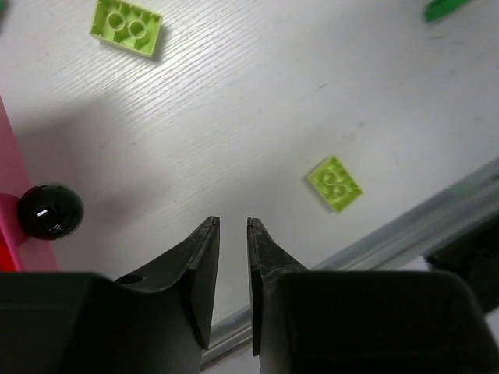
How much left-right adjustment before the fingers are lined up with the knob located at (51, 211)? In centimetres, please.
9.2 to the left

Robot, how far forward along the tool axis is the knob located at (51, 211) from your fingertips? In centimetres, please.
0.6

